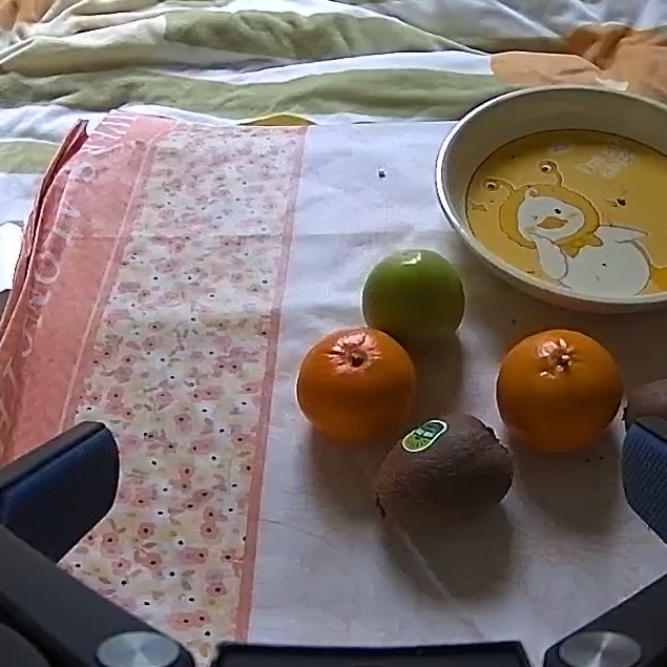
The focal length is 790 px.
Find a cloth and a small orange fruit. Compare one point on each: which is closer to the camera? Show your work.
Cloth: at (191, 257), depth ≈ 47.5 cm
Small orange fruit: at (559, 381), depth ≈ 34.7 cm
Comparison: 34.7 < 47.5
Closer to the camera: small orange fruit
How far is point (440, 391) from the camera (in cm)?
40.0
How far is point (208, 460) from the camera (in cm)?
37.7
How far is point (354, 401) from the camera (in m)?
0.358
